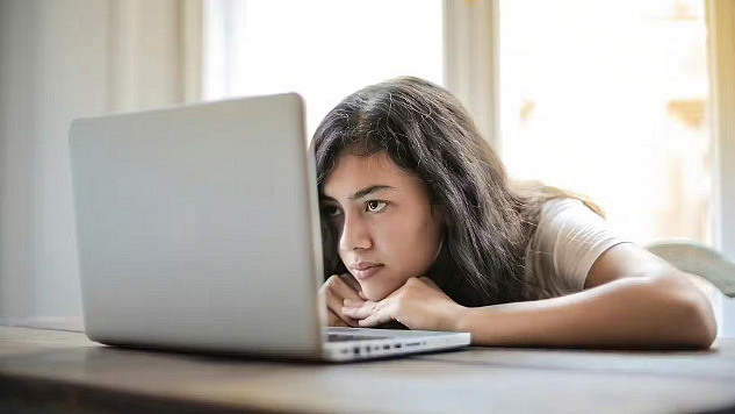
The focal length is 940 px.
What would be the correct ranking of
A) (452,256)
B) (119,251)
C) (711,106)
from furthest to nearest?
(711,106) → (452,256) → (119,251)

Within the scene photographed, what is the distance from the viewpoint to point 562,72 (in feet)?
7.45

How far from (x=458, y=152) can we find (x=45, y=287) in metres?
1.53

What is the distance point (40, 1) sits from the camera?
8.46 feet

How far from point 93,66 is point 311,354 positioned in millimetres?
2086

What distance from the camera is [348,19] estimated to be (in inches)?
103

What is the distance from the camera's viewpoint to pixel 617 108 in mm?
2184

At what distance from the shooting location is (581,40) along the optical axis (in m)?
2.25

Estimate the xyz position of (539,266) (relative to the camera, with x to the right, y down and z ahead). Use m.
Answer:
(0.27, 0.10, 1.50)

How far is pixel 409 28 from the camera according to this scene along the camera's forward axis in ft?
8.14

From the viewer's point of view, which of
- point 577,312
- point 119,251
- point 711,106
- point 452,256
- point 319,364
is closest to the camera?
point 319,364

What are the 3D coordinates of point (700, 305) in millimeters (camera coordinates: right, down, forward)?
(394, 116, 1110)

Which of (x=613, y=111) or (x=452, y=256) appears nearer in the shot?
(x=452, y=256)

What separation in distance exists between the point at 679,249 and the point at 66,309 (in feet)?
5.70

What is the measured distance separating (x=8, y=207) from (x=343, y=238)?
1481mm

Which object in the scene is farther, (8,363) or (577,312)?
(577,312)

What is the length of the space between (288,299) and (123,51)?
210 cm

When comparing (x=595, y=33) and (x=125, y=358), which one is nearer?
(x=125, y=358)

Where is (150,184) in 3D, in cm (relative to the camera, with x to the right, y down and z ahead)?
(-20, -2, 89)

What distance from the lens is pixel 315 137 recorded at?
1.46 m

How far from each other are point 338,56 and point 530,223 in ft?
4.00

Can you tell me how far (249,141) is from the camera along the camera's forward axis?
31.5 inches

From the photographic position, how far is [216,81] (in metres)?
2.84
